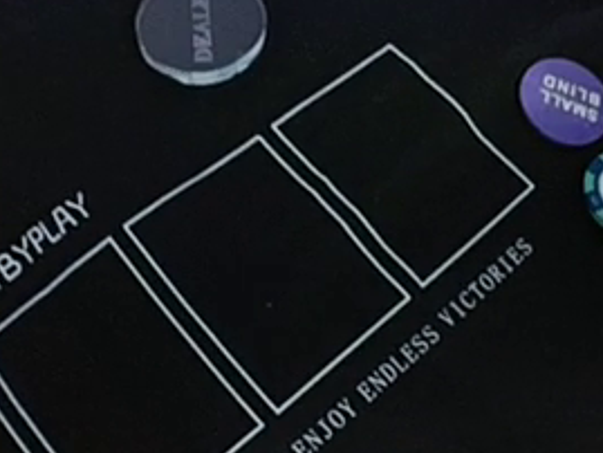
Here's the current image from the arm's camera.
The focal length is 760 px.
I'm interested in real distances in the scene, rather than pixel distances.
The spot at x=272, y=292 to the spot at x=135, y=283, how far? A rough figure will do. Answer in a sentence.
The real-world distance between the spot at x=272, y=292 and the spot at x=135, y=283 is approximately 2 inches.

For this image, determine the depth of the spot at x=135, y=283. A rough figure will do. Answer in a sentence.
The spot at x=135, y=283 has a depth from the camera of 12 inches.

What distance is the spot at x=276, y=119 from the camera at? A rough figure will do. Answer in a sentence.
The distance from the camera to the spot at x=276, y=119 is 13 inches.

How far off is the spot at x=272, y=292 from whoever took this picture? A rough figure will do. Answer in a sentence.
The spot at x=272, y=292 is at a depth of 12 inches.

What distance separates the spot at x=505, y=43 from the camera? A rough figure will do. Answer in a sentence.
From the viewpoint of this photo, the spot at x=505, y=43 is 14 inches away.

